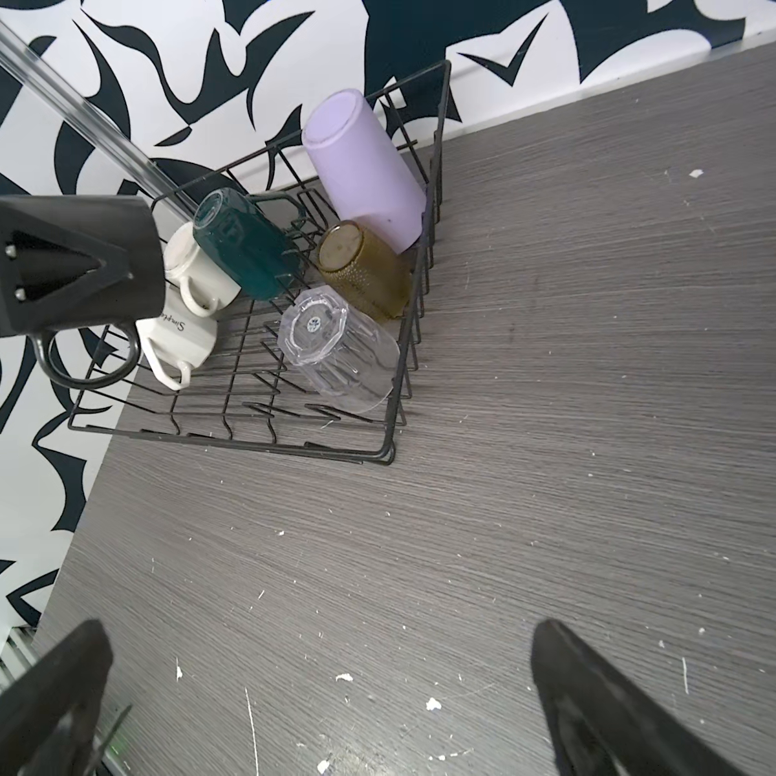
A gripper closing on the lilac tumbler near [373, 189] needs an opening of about 7 centimeters.
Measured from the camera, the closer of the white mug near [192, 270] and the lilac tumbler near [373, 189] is the lilac tumbler.
